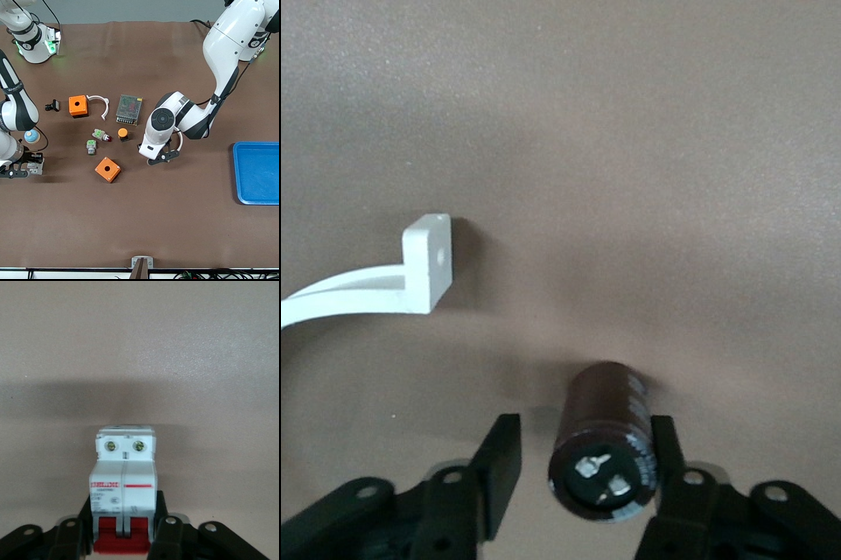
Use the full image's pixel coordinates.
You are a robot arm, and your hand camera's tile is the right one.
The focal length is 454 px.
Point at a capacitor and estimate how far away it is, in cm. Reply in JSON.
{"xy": [602, 440], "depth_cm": 11.7}
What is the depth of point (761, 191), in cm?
14.4
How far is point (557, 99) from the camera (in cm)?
13.7
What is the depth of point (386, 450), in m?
0.162
